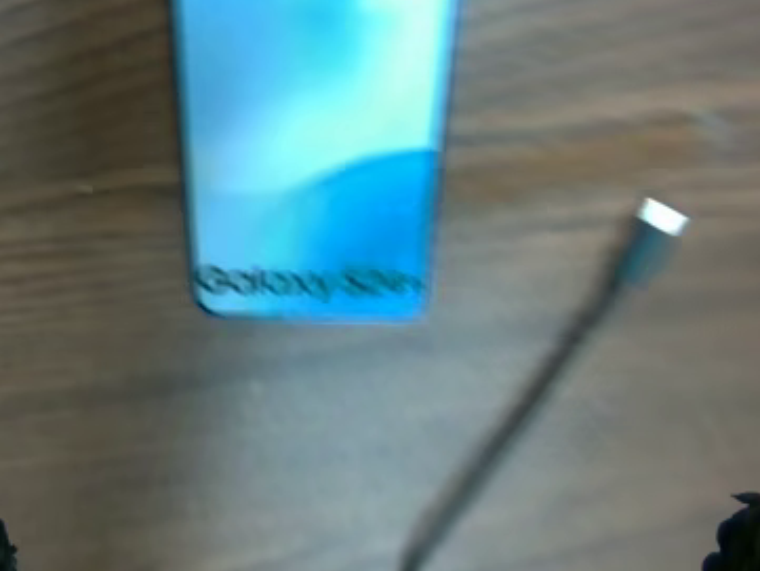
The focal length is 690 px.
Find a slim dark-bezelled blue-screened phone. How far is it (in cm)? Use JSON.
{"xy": [314, 13], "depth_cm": 17.9}
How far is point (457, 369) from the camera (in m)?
0.246
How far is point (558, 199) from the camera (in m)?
0.217
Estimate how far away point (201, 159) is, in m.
0.196
